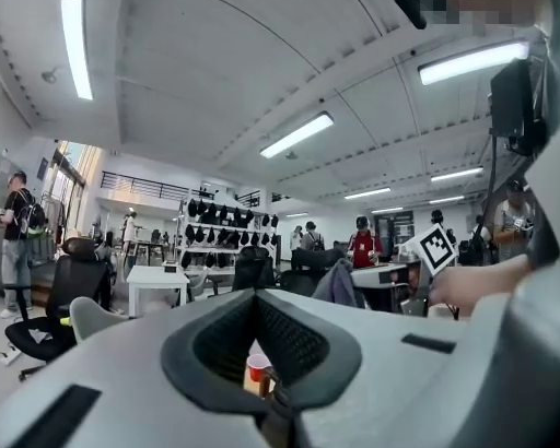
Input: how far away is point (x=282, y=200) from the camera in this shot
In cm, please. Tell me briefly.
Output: The scene depth at point (x=282, y=200) is 521cm.
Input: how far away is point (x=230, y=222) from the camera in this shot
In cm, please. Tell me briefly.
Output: The scene depth at point (x=230, y=222) is 316cm.
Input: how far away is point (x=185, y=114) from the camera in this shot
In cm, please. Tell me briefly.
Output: The scene depth at point (x=185, y=114) is 184cm.
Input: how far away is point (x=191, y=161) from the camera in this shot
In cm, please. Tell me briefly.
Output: The scene depth at point (x=191, y=161) is 305cm.
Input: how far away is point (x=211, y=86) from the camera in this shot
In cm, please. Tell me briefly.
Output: The scene depth at point (x=211, y=86) is 146cm.
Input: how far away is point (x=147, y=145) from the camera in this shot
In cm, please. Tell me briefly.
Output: The scene depth at point (x=147, y=145) is 236cm.
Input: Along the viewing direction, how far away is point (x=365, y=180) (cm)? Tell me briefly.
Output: The range from the camera to point (x=365, y=180) is 444cm.
